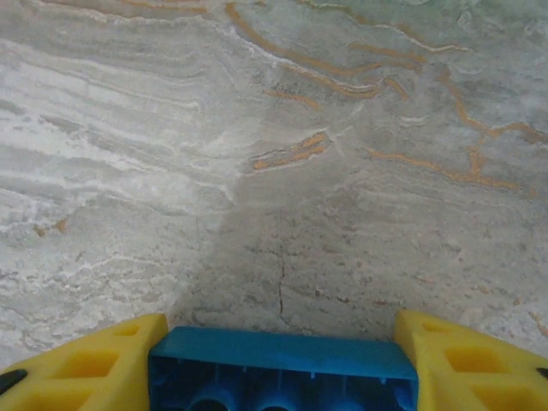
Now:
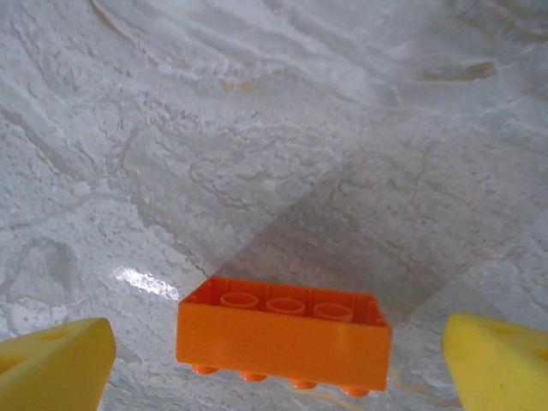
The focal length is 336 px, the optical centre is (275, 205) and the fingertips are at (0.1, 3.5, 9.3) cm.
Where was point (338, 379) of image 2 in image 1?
out of view
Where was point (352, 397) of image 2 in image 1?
out of view
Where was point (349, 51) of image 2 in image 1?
[163, 159]
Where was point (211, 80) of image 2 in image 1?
[21, 227]
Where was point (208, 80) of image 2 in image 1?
[18, 228]
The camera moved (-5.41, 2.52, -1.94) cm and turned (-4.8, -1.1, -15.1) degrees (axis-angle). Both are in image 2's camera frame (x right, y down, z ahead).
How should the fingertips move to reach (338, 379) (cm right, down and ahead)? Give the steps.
Same point in image 1: out of view, so can't triangulate
Depth by eye ≈ 9.5 cm
Right of the camera = (x - centre x) × depth / focal length = (338 - 275) × 9.5 / 336 = 1.8 cm
Down from the camera = (y - centre y) × depth / focal length = (379 - 205) × 9.5 / 336 = 4.9 cm
From the fingertips = (right, down, depth) - fingertips = (1.8, 4.9, 9.5) - (0.1, 3.5, 9.3) = (1.7, 1.4, 0.2) cm
Between the fingers? maybe
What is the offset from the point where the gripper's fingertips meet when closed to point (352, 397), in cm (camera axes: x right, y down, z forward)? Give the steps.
Same point in image 1: out of view, so can't triangulate
Depth by eye ≈ 12.7 cm
Right of the camera = (x - centre x) × depth / focal length = (352 - 275) × 12.7 / 336 = 2.9 cm
Down from the camera = (y - centre y) × depth / focal length = (397 - 205) × 12.7 / 336 = 7.3 cm
From the fingertips = (right, down, depth) - fingertips = (2.9, 7.3, 12.7) - (0.1, 3.5, 9.3) = (2.8, 3.8, 3.4) cm
Between the fingers? no
